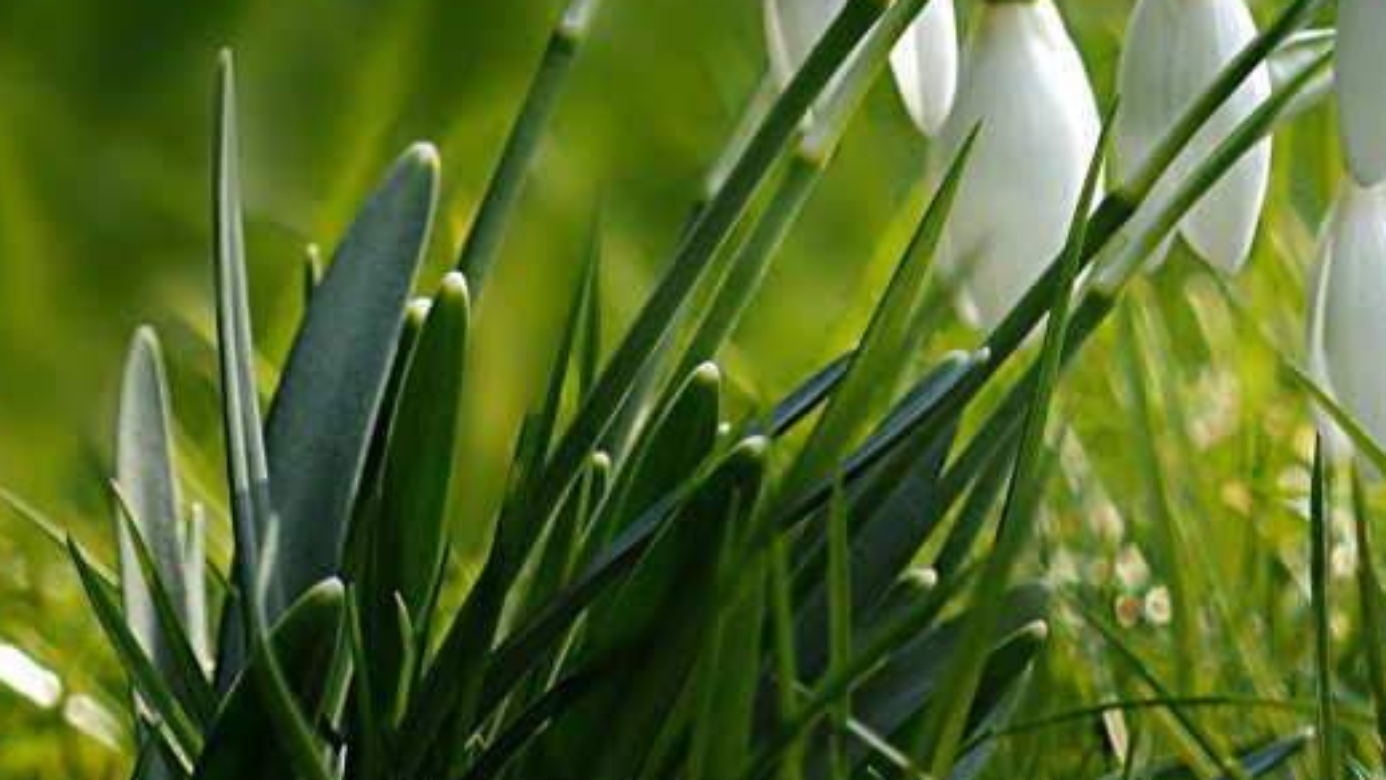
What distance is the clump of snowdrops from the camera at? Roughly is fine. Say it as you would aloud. twelve inches
